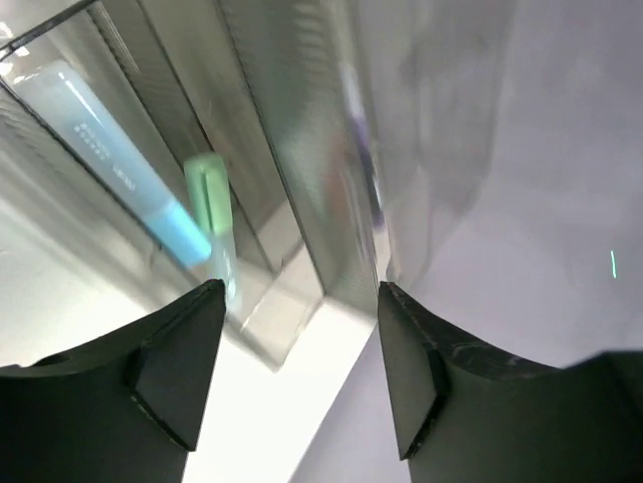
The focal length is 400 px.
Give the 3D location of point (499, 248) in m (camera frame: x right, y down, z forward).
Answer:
(0.277, 0.004, 0.585)

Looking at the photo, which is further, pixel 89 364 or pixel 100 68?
pixel 100 68

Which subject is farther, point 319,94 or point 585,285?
point 585,285

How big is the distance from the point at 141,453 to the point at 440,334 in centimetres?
7.0

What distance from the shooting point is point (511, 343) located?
0.76m

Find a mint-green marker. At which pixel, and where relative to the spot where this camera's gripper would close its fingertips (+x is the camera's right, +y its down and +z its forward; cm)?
(208, 196), offset (-5.5, -4.4, 7.5)

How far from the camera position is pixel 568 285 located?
0.55 metres

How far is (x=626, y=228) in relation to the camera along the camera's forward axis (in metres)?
0.43

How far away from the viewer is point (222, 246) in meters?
0.25

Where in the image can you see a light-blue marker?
(112, 162)

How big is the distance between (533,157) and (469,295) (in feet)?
1.20

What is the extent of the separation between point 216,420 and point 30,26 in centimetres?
38.0

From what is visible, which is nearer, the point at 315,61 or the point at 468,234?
the point at 315,61

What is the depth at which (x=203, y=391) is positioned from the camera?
4.93 inches

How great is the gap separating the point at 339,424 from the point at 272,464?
0.19m

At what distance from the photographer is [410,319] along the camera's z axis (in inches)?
4.03

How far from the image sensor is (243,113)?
322 millimetres

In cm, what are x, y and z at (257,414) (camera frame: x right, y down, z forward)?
(-7.1, 21.3, 49.6)

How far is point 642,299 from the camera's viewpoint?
491 millimetres
